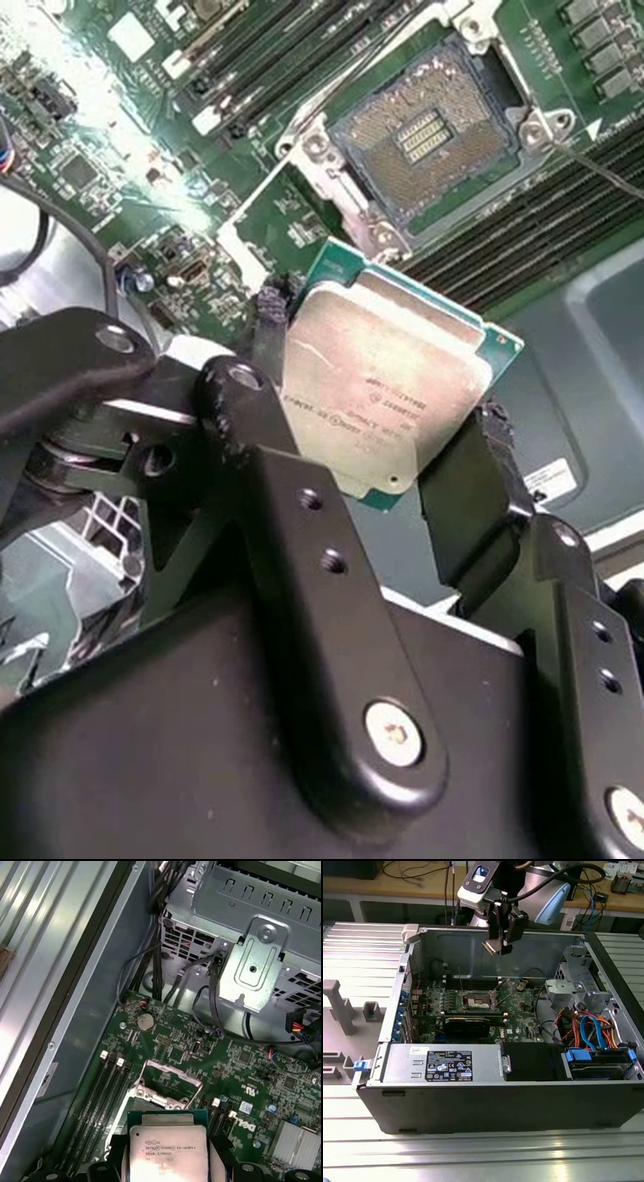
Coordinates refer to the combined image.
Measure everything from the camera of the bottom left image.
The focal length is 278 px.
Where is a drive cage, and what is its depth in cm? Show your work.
Location: (259, 919)
Endpoints: (243, 1007), (285, 888)
Size in the image = sqrt((285 - 243)^2 + (1007 - 888)^2) = 126 px
Actual size ≈ 12.1 cm
Distance from the camera = focal length * actual size / size in the image = 278 * 12.1 / 126 = 26.7 cm
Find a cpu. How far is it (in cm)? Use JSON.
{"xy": [165, 1157], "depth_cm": 14.4}
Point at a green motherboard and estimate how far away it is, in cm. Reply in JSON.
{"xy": [252, 1073], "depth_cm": 32.0}
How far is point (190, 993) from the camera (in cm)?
34.8
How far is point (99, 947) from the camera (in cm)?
18.9
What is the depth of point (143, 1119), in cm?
15.3
